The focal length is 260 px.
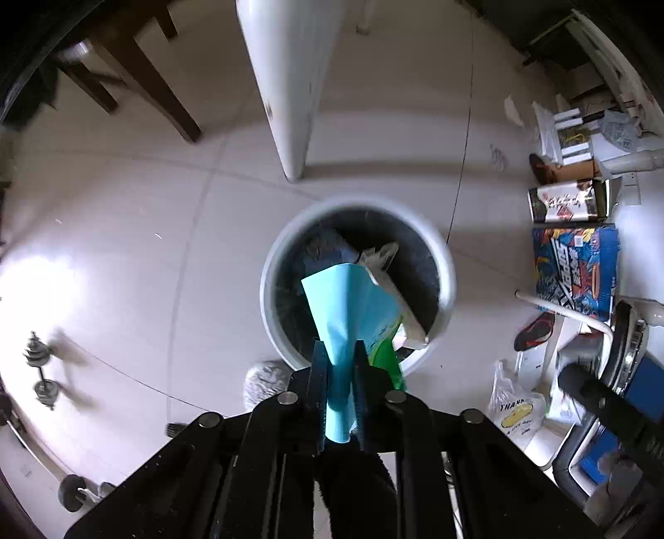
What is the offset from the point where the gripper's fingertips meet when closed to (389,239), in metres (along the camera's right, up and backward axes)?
(0.084, 0.099, -0.241)

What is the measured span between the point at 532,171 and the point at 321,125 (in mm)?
706

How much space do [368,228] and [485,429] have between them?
1.065ft

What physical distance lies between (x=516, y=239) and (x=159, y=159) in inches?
39.53

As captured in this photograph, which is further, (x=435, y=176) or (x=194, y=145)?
(x=435, y=176)

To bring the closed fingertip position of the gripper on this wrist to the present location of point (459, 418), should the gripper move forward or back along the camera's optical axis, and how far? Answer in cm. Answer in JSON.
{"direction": "back", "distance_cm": 6.0}

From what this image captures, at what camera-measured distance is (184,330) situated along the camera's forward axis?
51.5 cm

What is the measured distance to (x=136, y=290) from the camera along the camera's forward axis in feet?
1.596

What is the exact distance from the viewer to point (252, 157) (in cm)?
49.7

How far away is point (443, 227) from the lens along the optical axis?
576 mm

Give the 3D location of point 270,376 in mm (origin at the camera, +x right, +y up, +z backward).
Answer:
(-135, -202, -504)

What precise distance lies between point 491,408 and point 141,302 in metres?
1.022

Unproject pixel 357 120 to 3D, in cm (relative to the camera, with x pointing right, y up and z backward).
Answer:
(5.6, 38.8, -51.8)

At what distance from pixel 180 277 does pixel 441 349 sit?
0.670 metres

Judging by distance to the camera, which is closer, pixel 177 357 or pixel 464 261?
pixel 177 357

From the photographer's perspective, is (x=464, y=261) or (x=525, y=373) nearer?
(x=464, y=261)

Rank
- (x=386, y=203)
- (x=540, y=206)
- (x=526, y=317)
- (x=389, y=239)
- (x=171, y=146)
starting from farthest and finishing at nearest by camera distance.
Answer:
(x=526, y=317) > (x=540, y=206) > (x=171, y=146) > (x=389, y=239) > (x=386, y=203)

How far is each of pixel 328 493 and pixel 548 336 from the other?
0.869 m

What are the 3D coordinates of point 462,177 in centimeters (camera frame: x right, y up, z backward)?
(33.8, 27.5, -56.9)

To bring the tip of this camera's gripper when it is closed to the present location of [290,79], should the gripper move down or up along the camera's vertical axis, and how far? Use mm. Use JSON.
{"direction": "up", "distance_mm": 194}

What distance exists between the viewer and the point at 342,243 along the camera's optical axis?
1.155ft

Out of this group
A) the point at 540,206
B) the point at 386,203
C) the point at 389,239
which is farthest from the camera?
the point at 540,206

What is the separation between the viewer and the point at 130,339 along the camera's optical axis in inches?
19.45

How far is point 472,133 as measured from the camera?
560mm

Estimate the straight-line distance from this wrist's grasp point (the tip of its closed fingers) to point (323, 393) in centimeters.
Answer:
4.3

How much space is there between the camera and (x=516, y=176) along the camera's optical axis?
0.595 metres

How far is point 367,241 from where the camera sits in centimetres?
39.2
